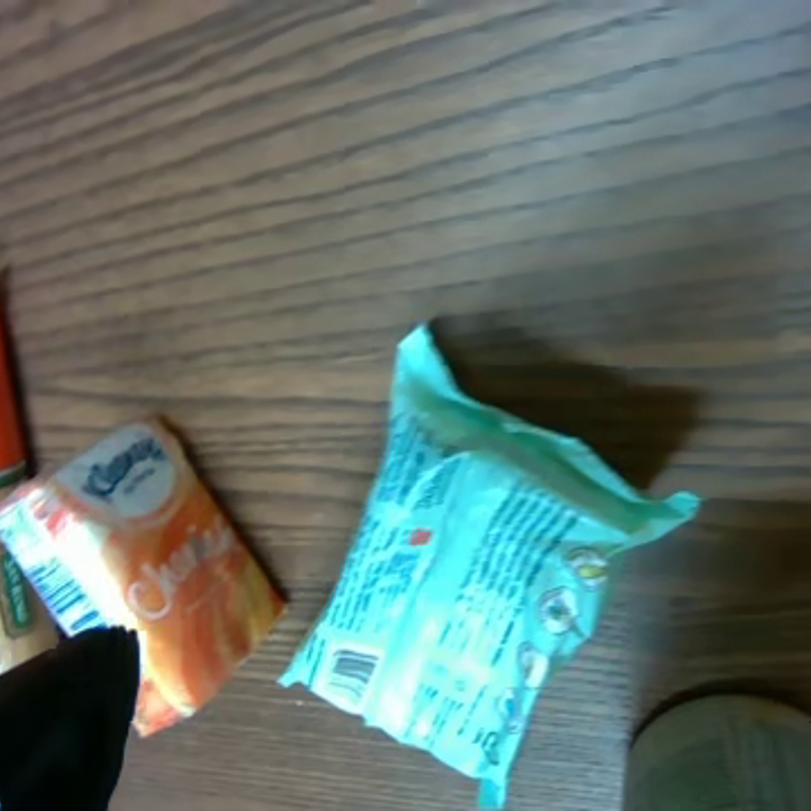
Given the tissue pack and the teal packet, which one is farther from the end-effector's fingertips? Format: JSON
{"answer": "tissue pack"}
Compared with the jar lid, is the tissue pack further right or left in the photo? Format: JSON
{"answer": "left"}
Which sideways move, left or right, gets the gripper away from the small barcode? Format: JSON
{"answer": "right"}
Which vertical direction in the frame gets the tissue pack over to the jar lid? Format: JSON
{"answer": "down"}
